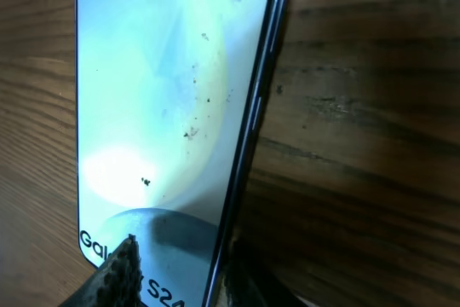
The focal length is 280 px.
the phone seen at (x=175, y=55) vertical misalignment, end effector frame = up: 6.3 cm
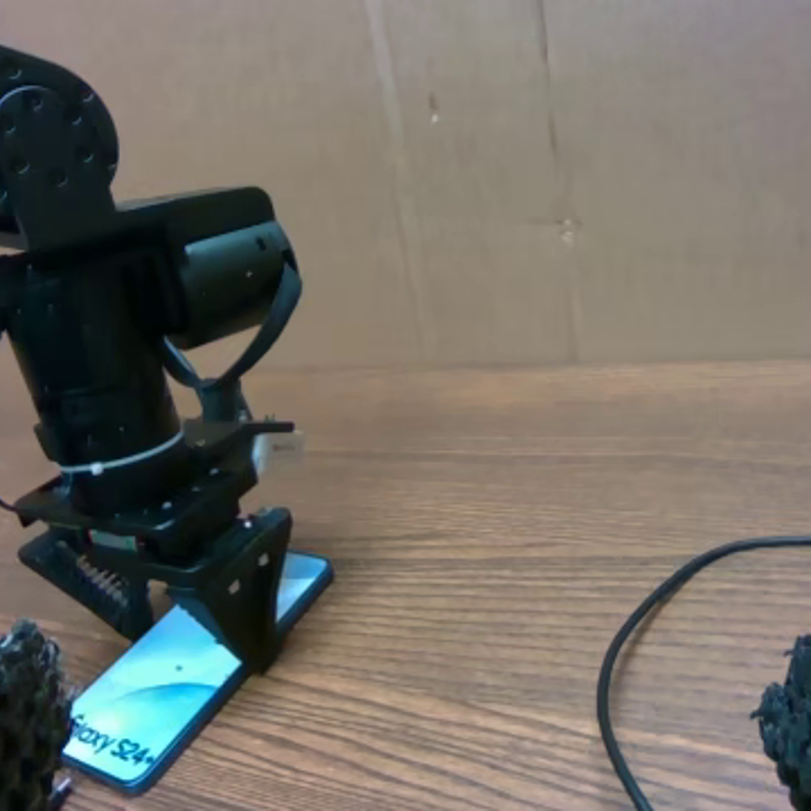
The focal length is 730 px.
the phone seen at (x=161, y=690) vertical misalignment, end effector frame = down: 20.7 cm
